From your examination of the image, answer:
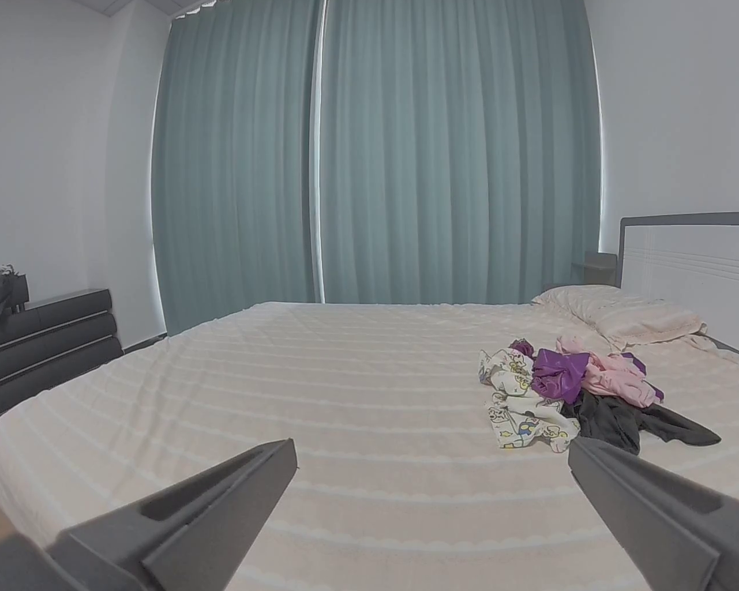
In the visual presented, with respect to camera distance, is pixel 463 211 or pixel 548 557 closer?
pixel 548 557

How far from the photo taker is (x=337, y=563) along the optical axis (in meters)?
0.272

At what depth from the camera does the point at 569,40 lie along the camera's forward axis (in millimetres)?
1262

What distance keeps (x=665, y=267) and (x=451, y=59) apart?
167.4cm

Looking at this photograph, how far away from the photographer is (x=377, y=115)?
1695mm

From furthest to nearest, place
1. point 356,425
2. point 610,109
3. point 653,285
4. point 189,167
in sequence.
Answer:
point 189,167 → point 610,109 → point 653,285 → point 356,425

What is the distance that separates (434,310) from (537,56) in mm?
1720

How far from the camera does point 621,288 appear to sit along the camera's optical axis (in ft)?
3.895

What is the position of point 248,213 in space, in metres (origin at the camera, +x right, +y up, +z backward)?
(-0.856, 0.565, -2.045)

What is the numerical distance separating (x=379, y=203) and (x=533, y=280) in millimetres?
1068

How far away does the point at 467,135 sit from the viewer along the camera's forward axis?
5.188 feet

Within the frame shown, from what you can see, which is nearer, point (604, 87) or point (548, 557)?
point (548, 557)

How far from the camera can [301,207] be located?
1.929 meters

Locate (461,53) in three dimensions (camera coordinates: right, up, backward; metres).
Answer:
(0.498, 1.514, -1.483)

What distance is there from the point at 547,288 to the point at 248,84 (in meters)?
2.504

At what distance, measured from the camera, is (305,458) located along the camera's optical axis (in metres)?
0.463

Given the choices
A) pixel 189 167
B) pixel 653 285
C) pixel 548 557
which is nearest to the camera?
pixel 548 557

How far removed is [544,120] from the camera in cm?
144.3

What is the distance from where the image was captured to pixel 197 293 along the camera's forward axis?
2.307 meters

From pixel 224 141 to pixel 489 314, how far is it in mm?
2139

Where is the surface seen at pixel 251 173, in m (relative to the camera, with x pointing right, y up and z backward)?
(-0.842, 0.836, -1.983)

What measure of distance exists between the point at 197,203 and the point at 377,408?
7.385 ft

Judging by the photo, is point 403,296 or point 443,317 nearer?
point 443,317
